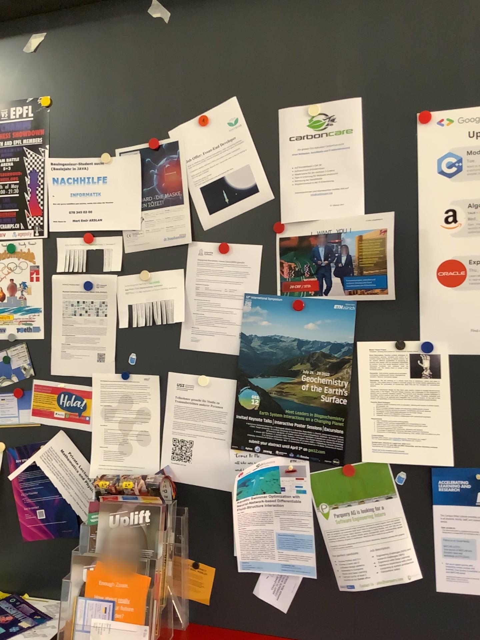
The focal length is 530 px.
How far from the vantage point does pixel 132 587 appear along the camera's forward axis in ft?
4.24

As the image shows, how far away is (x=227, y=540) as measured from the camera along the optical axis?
4.67ft

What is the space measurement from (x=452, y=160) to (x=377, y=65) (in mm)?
305

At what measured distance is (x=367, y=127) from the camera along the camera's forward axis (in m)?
1.33

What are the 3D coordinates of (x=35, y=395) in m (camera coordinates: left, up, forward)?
(0.61, -0.25, 1.60)

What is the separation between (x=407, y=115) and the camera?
51.2 inches

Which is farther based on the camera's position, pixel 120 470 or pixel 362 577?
pixel 120 470

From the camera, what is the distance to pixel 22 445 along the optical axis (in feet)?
5.29

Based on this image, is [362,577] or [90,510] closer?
[362,577]

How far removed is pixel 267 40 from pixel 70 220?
2.44 feet

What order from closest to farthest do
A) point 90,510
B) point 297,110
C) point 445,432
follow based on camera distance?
point 445,432, point 297,110, point 90,510

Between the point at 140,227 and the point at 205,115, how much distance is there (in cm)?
36

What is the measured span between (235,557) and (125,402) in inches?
20.1

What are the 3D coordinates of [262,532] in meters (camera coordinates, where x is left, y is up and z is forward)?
(-0.06, -0.57, 1.38)

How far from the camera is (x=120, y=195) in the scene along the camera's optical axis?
1521mm

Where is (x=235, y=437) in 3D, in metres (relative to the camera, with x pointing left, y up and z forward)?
(0.01, -0.33, 1.41)

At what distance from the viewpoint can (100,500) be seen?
4.75ft

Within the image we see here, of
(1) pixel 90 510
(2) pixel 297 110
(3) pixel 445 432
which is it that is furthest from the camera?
(1) pixel 90 510

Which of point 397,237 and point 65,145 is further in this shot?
point 65,145

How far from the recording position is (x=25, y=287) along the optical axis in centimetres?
162

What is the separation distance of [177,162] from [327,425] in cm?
81

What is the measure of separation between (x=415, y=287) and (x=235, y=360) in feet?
1.61

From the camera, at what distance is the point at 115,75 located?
1.53 meters
